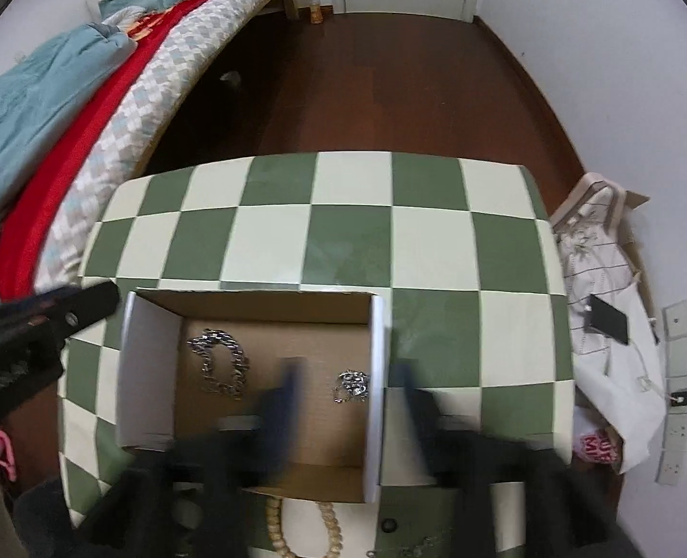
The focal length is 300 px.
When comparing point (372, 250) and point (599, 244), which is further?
point (599, 244)

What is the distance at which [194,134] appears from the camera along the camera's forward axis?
0.97 metres

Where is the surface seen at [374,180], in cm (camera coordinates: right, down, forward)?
(3.0, -9.6, 27.6)

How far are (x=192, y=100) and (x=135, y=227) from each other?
119.5 centimetres

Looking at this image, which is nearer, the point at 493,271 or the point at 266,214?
the point at 493,271

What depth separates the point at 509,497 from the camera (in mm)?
165

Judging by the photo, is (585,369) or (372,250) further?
(585,369)

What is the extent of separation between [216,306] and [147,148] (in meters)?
0.45

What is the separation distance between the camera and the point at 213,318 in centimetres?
23.0

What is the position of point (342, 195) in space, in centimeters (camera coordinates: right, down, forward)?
(-0.1, -7.9, 27.2)

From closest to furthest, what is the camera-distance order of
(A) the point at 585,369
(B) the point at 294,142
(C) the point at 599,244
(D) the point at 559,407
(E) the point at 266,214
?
(D) the point at 559,407
(E) the point at 266,214
(A) the point at 585,369
(C) the point at 599,244
(B) the point at 294,142

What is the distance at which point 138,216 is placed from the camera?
29.2cm

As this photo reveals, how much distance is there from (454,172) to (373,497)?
0.29m

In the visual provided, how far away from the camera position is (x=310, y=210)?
26.9cm

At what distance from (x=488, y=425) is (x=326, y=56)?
149.8 cm

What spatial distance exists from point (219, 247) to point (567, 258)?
1.995 feet

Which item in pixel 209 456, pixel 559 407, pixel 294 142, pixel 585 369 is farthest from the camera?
pixel 294 142

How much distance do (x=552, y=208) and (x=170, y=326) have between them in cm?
100.4

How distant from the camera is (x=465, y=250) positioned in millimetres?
244

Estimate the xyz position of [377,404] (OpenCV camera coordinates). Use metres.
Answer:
(0.017, 0.064, 0.142)

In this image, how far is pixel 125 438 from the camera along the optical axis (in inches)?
5.64

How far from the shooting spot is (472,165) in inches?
10.95

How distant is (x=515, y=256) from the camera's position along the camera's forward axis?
0.24 metres
